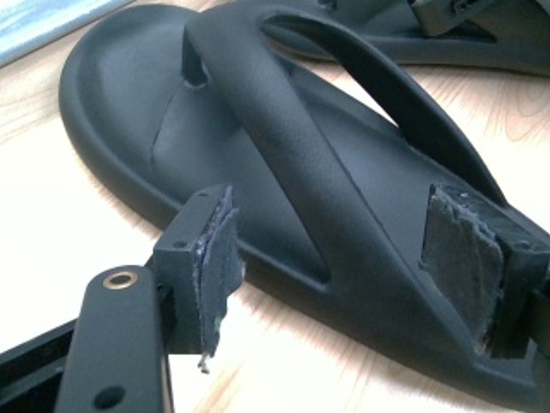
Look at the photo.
Seen from the camera, pixel (220, 286) lies at a depth of 3.4 in.
Seen from the camera, pixel (323, 61) lies at a depth of 9.3 in.
Seen from the camera, pixel (535, 61) lies at a depth of 10.0 in.
Seen from the camera, pixel (35, 112) lies at a depth of 7.2 in.
